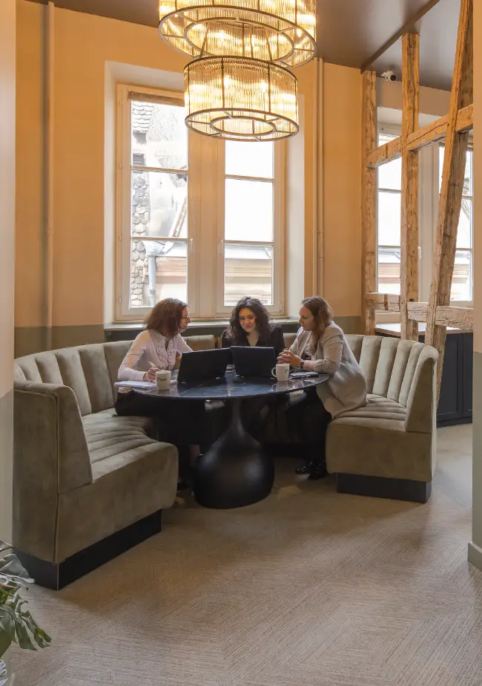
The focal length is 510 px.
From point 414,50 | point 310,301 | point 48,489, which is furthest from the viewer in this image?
point 414,50

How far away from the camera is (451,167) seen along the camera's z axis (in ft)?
11.9

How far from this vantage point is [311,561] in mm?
2385

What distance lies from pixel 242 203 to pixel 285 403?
2.01 m

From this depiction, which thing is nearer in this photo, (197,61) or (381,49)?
(197,61)

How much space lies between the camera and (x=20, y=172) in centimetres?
371

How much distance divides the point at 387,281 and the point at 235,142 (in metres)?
2.02

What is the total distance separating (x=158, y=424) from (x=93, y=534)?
1067mm

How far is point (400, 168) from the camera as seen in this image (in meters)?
4.70

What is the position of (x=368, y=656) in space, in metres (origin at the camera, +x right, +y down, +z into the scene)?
(0.44, 1.09, 1.77)

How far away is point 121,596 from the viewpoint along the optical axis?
2121 millimetres

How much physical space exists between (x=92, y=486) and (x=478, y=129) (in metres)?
2.34

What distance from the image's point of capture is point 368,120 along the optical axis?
4703mm

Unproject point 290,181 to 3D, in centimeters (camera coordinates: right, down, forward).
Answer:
(47, -152, 482)

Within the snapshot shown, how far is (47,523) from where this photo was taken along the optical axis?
215cm

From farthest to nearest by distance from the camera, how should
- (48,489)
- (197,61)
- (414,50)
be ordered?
(414,50), (197,61), (48,489)

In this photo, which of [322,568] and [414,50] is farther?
[414,50]

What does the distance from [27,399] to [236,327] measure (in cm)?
179

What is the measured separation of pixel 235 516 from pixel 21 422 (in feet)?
4.26

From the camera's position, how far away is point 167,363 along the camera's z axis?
134 inches

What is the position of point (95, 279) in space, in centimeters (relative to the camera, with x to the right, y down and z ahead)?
(-114, -49, 398)

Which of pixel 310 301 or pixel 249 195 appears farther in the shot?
pixel 249 195

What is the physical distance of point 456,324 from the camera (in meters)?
3.68
